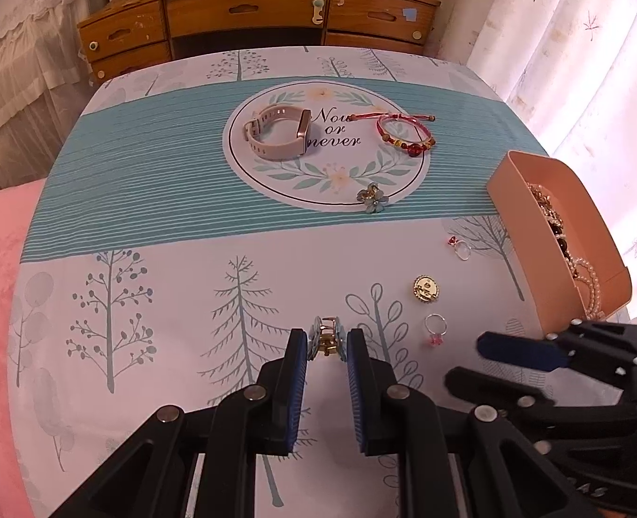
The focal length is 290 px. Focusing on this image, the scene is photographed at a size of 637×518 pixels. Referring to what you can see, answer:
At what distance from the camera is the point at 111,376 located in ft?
0.48

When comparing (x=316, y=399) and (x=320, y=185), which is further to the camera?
(x=320, y=185)

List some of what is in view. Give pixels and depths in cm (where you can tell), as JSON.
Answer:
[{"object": "red cord bracelet", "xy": [403, 134]}, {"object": "wooden dresser", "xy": [260, 14], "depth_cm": 62.1}, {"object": "beige smartwatch", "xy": [276, 132], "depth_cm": 25.7}, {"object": "blue flower brooch", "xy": [373, 197], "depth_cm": 21.2}]

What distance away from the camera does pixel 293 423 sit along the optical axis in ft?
0.24

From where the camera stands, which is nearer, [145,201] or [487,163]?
[145,201]

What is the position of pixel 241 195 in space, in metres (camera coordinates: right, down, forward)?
(-0.061, -0.050, 0.220)

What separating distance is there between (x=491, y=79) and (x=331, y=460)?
818mm

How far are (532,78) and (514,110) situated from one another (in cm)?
9.3

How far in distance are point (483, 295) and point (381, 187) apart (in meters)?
0.12

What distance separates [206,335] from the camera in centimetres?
16.8

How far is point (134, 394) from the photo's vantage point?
0.471 feet

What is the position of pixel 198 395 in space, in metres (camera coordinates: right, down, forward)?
(-0.073, 0.083, 0.150)

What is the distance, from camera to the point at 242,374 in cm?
15.9

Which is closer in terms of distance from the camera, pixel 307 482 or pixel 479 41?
pixel 307 482

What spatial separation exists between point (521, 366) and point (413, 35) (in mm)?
998

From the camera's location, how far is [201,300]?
17.8cm

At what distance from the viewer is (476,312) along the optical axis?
18.9 centimetres

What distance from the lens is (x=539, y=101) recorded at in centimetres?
39.5
